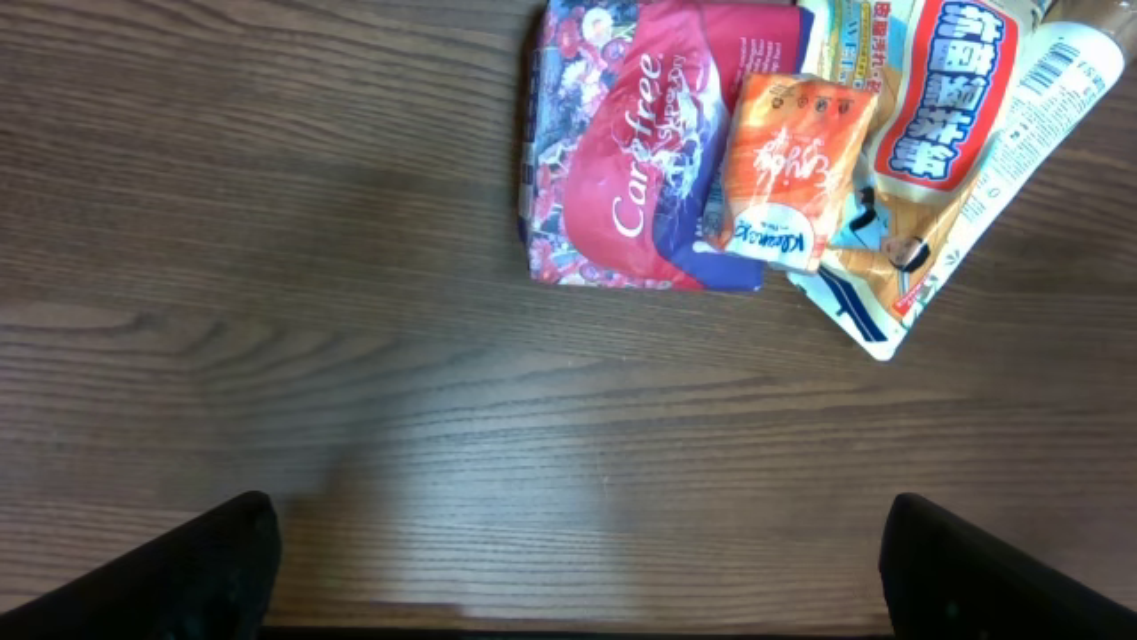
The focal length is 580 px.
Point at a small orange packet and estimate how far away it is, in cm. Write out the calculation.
Position in the image: (798, 171)
Opposite edges: (765, 260), (814, 78)
Size in pixels = √((814 - 765)² + (260 - 78)²) = 188 px
Actual size ≈ 7.4 cm
Depth = focal length · actual size / size in pixels = 580 · 7.4 / 188 = 22.8 cm
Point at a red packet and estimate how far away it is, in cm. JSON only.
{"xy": [613, 160], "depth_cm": 25.3}
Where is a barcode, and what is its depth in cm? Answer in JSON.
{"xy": [1050, 68], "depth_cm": 28.2}
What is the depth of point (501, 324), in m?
0.330
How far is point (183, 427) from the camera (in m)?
0.323
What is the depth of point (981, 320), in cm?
37.1
